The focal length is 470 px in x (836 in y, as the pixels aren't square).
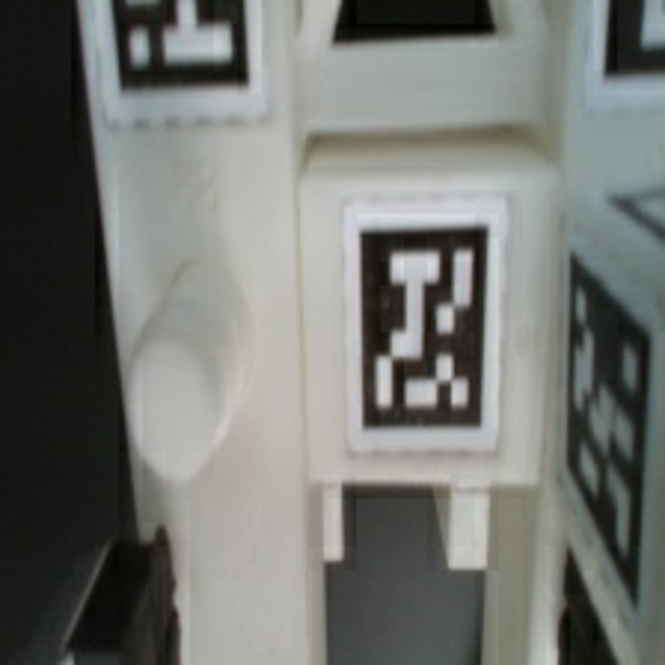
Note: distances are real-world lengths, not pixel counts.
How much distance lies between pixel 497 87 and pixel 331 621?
0.529 feet

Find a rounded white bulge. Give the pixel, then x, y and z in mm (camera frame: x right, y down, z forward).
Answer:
[194,372], at (-21, 4, 68)

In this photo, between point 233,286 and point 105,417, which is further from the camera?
point 105,417

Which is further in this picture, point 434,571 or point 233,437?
point 434,571

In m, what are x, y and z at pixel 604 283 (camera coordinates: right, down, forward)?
(0.035, -0.003, 0.063)

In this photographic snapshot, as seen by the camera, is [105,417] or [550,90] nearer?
[550,90]

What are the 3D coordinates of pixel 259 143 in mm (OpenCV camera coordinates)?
(-13, -17, 76)

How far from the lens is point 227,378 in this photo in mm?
72

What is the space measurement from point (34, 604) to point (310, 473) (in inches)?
7.65

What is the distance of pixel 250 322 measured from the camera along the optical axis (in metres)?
0.081

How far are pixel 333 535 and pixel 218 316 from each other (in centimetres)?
12.3

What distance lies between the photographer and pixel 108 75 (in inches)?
2.99

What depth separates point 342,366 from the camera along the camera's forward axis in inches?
3.29

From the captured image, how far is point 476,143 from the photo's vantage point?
0.266 ft

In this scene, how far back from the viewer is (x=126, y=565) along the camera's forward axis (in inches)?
2.93

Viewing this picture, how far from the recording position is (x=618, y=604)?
63mm

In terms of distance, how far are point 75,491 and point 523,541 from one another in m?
0.185

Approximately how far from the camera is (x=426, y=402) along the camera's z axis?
8.4cm

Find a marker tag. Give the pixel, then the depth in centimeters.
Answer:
(428, 322), 8.1 centimeters
